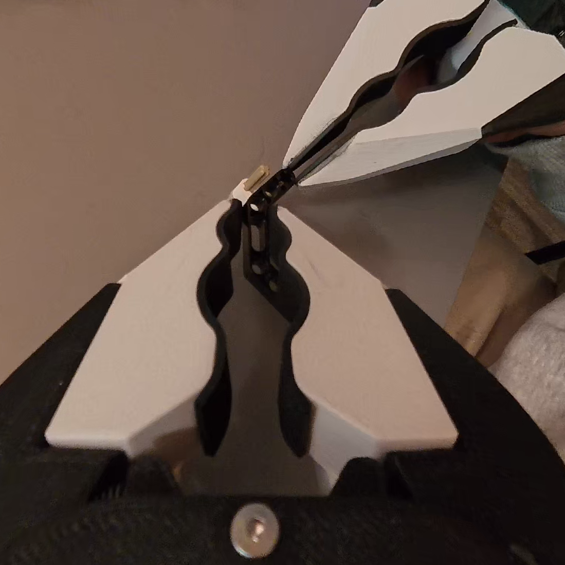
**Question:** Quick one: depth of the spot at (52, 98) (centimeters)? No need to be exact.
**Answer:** 15 centimeters

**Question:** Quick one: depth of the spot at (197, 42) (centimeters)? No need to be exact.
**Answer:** 19 centimeters

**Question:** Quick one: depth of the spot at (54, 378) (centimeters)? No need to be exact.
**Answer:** 7 centimeters

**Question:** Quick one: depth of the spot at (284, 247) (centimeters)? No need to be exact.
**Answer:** 12 centimeters

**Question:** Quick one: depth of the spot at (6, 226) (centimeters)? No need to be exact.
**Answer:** 13 centimeters

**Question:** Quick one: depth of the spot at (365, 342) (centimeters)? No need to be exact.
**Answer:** 8 centimeters

